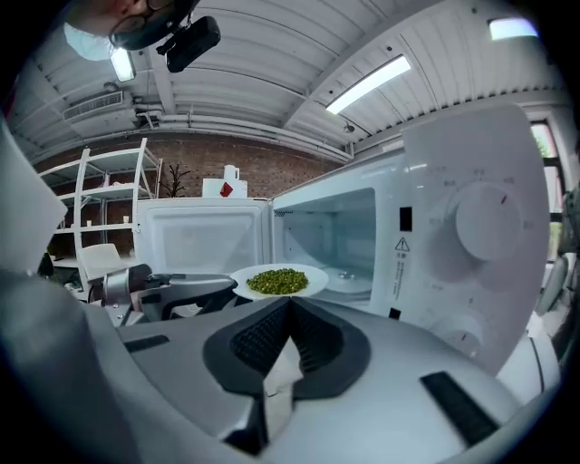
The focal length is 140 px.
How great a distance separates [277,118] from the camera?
1906 millimetres

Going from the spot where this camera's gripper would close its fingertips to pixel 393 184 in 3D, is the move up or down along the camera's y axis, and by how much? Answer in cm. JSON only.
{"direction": "up", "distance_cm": 9.0}

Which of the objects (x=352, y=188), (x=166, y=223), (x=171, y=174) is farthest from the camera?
(x=171, y=174)

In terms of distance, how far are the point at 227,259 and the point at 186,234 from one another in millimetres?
103

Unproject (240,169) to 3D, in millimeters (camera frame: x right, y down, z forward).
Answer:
(-742, -955, 1979)

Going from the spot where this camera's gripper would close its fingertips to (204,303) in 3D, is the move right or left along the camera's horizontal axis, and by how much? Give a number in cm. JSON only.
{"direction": "left", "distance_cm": 7.8}

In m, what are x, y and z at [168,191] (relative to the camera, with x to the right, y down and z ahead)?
(-1.688, -0.537, 1.521)

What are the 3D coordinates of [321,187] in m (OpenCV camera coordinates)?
(0.043, -0.055, 0.169)

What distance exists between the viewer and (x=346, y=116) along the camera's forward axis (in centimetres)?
174.5

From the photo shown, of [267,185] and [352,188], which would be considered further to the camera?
[267,185]

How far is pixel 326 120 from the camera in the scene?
75.94 inches

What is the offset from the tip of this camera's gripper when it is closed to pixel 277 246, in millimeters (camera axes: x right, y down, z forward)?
(-17, -14, 213)

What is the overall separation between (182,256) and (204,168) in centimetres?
204.9

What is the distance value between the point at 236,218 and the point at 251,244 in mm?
66

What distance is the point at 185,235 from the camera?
0.241 meters

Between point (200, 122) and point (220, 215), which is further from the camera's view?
point (200, 122)

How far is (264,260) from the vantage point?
31.7 centimetres

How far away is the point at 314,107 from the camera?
1.640 meters

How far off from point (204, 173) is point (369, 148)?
10.031ft

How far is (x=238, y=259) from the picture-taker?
0.294m

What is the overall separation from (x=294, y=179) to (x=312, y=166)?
1.718 feet

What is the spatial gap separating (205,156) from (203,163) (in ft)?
0.400

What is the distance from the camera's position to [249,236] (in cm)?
30.0

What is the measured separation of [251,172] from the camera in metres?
2.059

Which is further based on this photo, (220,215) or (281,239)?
(281,239)

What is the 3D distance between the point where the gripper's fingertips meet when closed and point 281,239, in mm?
220

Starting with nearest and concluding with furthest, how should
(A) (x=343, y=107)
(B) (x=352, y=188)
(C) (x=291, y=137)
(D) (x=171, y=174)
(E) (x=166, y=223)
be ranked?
(B) (x=352, y=188) → (E) (x=166, y=223) → (A) (x=343, y=107) → (D) (x=171, y=174) → (C) (x=291, y=137)
